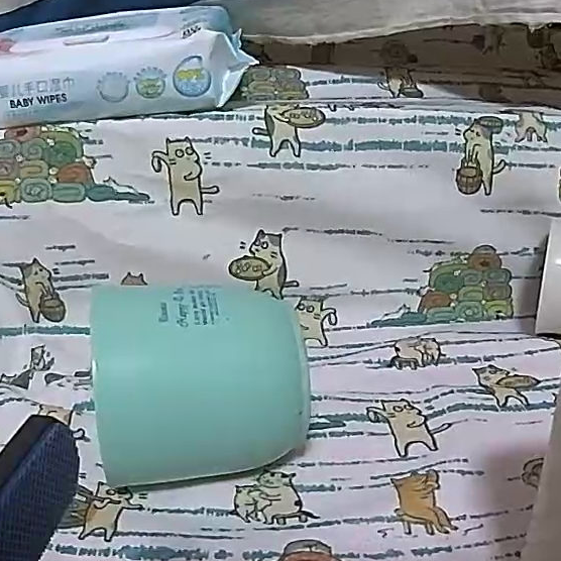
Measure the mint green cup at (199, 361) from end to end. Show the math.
True size ≈ 8.3 cm
Edge pixels: (196, 285), (204, 477)
Size in pixels = √((204 − 196)² + (477 − 285)²) = 192 px
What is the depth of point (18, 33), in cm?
40.1
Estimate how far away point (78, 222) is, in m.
0.382
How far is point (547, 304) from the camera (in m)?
0.385
